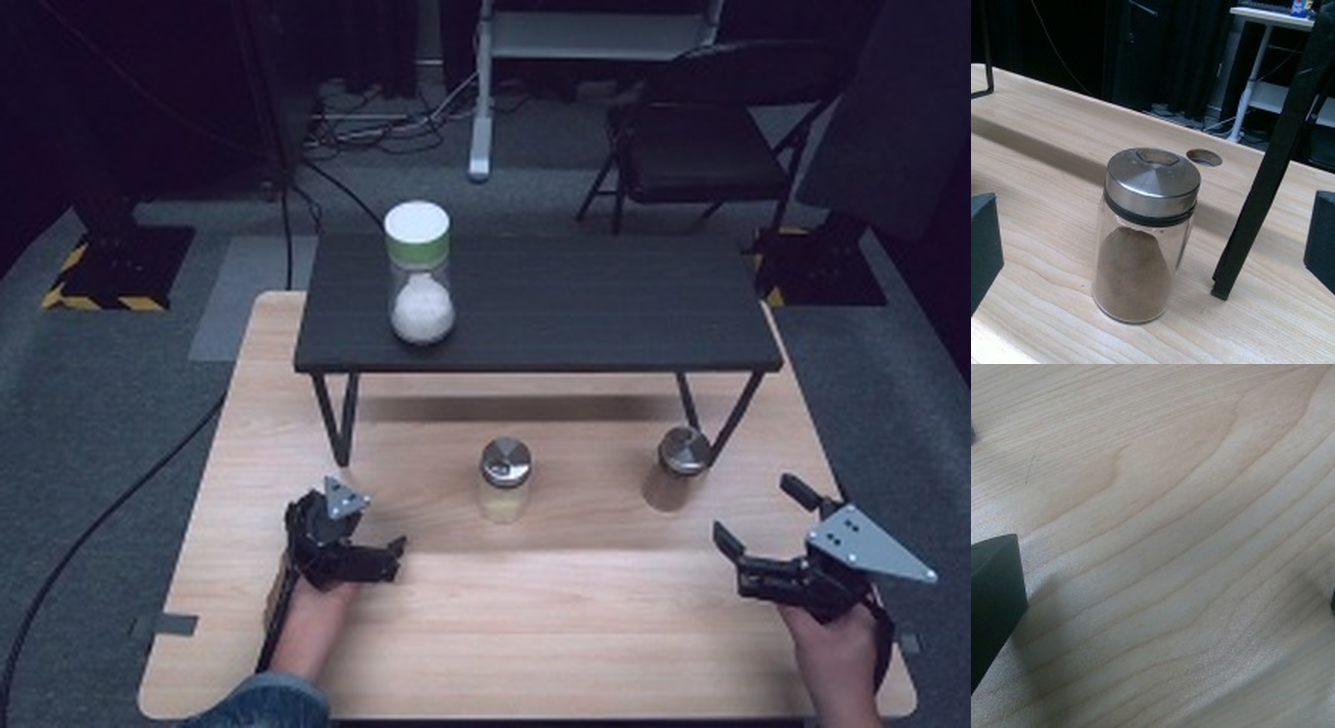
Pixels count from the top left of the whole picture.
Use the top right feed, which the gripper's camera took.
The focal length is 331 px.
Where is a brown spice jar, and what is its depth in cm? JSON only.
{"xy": [1149, 232], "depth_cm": 18.4}
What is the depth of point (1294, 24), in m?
1.33
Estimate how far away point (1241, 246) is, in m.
0.22
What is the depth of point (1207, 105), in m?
2.32
